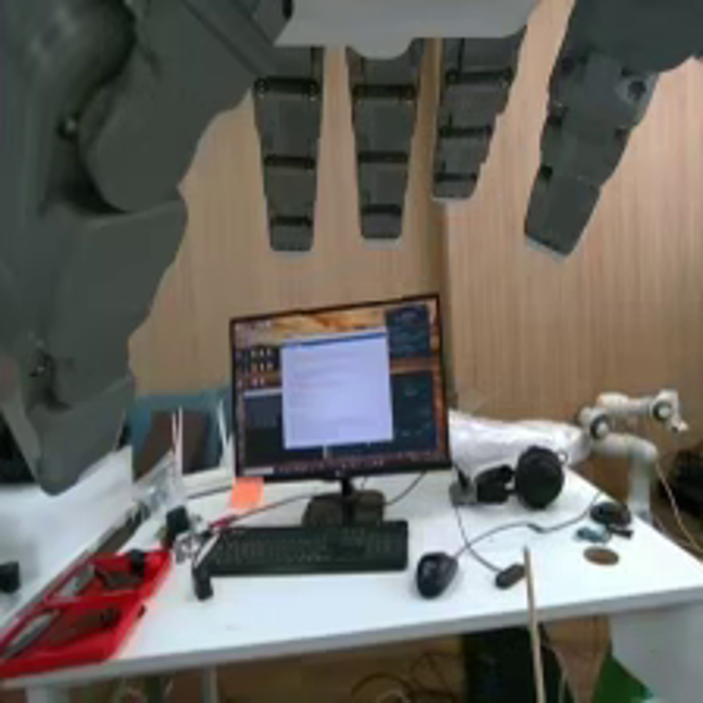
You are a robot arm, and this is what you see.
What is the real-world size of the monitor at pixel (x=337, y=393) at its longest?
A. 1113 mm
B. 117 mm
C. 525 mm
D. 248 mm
C

